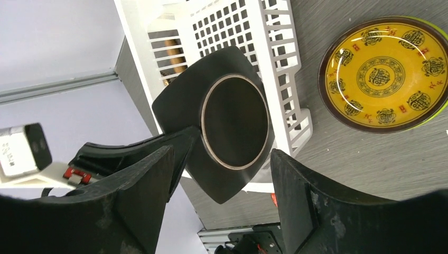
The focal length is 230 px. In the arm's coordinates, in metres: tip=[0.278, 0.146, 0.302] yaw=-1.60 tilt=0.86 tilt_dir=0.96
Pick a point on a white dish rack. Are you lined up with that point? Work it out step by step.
White dish rack: pixel (209, 25)
Going straight down, the gripper lands at: (355, 80)
Gap right in the picture ≈ -0.295 m
Gap up in the picture ≈ 0.066 m
Picture right, in the arm's axes = (cos(yaw), sin(yaw)) = (cos(-1.60), sin(-1.60)) = (-0.029, -1.000)
Picture up, in the arm's axes = (-sin(yaw), cos(yaw)) = (1.000, -0.029)
Move = gap right · picture right + gap up · picture up = -0.295 · (-0.029, -1.000) + 0.066 · (1.000, -0.029) = (0.075, 0.293) m
New position = tip + move = (0.278, 0.146) + (0.075, 0.293) = (0.353, 0.439) m
Length of the move = √(0.075² + 0.293²) = 0.302 m
Lined up (within 0.02 m)? 0.302 ≥ 0.02, so no
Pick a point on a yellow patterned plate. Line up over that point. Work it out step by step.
Yellow patterned plate: pixel (383, 74)
Going straight down, the gripper lands at: (355, 80)
Gap right in the picture ≈ 0.032 m
Gap up in the picture ≈ 0.015 m
Picture right, in the arm's axes = (cos(yaw), sin(yaw)) = (cos(-1.60), sin(-1.60)) = (-0.029, -1.000)
Picture up, in the arm's axes = (-sin(yaw), cos(yaw)) = (1.000, -0.029)
Move = gap right · picture right + gap up · picture up = 0.032 · (-0.029, -1.000) + 0.015 · (1.000, -0.029) = (0.014, -0.032) m
New position = tip + move = (0.278, 0.146) + (0.014, -0.032) = (0.292, 0.114) m
Length of the move = √(0.014² + (-0.032)²) = 0.035 m
Lined up already (within 0.02 m)? 0.035 ≥ 0.02, so no
